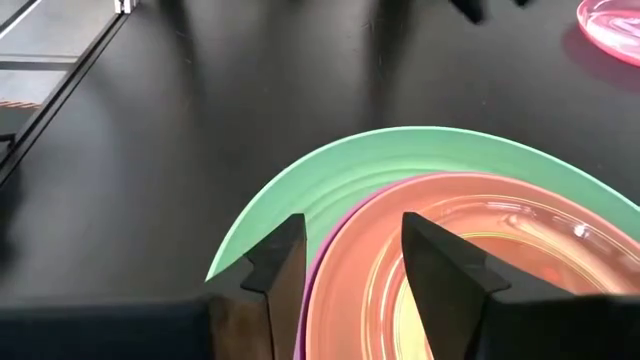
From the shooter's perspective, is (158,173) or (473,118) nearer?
(158,173)

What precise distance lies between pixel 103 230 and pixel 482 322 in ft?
0.809

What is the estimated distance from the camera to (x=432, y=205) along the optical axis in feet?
0.608

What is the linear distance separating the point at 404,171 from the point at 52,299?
236mm

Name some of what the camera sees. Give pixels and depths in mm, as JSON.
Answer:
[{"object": "orange plate", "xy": [530, 248], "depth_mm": 180}]

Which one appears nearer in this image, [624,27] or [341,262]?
[341,262]

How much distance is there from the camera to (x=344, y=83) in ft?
1.046

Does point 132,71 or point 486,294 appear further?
point 132,71

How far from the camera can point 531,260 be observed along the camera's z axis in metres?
0.177

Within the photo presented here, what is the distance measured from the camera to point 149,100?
0.308m

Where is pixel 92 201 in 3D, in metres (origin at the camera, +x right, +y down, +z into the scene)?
(-0.170, 0.016, 0.240)

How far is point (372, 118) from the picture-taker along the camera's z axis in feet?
0.947

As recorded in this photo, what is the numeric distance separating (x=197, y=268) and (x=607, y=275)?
23.4 cm

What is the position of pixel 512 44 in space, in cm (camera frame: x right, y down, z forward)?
(21.4, -15.1, 35.6)

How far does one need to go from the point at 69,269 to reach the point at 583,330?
10.31 inches

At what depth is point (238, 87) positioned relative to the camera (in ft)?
1.040

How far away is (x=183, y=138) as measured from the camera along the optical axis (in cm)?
27.8

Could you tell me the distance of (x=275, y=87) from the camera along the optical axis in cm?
31.6
